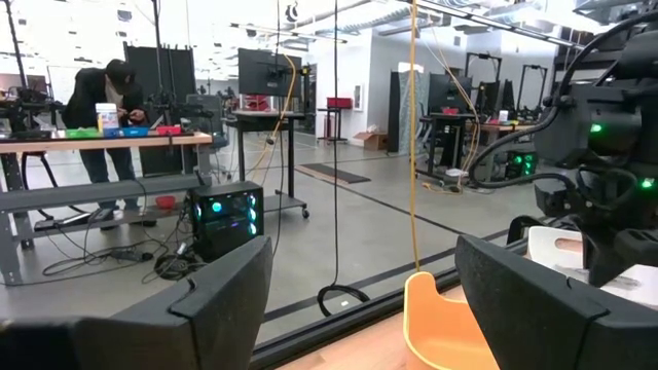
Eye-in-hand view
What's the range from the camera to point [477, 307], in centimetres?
about 9.3 centimetres
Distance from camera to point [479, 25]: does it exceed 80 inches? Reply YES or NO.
YES
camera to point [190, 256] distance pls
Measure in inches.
about 87.3 inches
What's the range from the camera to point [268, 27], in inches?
about 170.5 inches
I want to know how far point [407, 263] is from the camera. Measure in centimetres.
about 210.2 centimetres
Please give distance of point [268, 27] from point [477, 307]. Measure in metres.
about 4.827 metres
